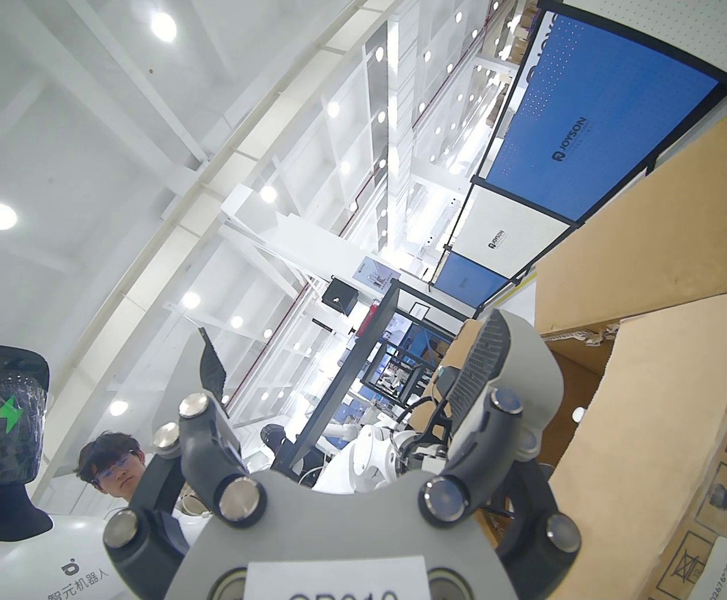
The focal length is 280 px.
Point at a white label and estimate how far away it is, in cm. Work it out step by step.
Location: (342, 580)
Edge pixels: (246, 577), (427, 577)
Size in pixels = 427 − 246 = 181 px
Physical size ≈ 3.4 cm
Distance from the camera = focal length × physical size / size in pixels = 280 × 3.4 / 181 = 5.3 cm
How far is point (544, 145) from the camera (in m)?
2.000
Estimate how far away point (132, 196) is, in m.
3.630
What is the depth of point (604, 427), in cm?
21.4
